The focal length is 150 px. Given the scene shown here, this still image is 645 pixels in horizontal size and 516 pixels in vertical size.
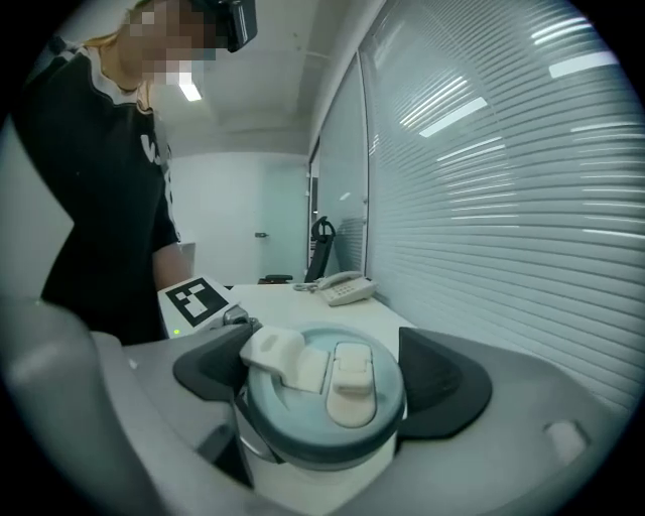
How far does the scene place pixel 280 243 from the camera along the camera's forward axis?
2.618 m

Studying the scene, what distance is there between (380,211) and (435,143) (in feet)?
1.119

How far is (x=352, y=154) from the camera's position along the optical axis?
2.767ft

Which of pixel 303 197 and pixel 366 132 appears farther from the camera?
pixel 303 197

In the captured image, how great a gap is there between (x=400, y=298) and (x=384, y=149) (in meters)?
0.620

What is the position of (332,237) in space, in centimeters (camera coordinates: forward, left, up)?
(94.3, -4.7, 9.8)

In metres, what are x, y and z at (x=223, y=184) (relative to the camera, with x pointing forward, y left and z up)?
(2.283, 1.820, 1.220)

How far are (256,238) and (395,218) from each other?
2467 mm

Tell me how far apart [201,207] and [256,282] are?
173.9 centimetres

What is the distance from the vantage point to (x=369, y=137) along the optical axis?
0.648 metres

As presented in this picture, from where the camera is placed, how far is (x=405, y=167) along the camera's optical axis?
46.0 cm

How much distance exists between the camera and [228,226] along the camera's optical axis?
2.381 meters

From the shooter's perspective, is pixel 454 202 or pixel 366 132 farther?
pixel 366 132

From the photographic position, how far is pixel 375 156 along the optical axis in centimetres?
62.4

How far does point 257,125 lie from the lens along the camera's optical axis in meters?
2.283

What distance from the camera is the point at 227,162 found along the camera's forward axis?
2251mm

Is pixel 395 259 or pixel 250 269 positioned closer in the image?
pixel 395 259
